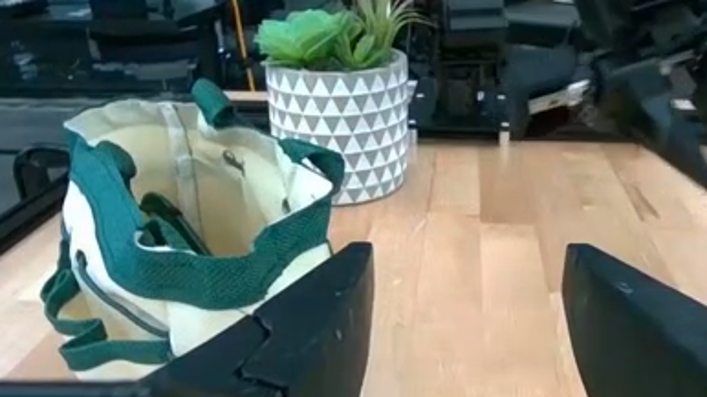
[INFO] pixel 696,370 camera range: 2.4 inches
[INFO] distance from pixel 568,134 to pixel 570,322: 25.3 inches
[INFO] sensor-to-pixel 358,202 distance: 22.1 inches
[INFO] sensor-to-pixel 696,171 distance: 12.4 inches
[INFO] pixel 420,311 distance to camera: 16.3 inches
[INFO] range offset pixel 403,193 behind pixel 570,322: 18.9 inches
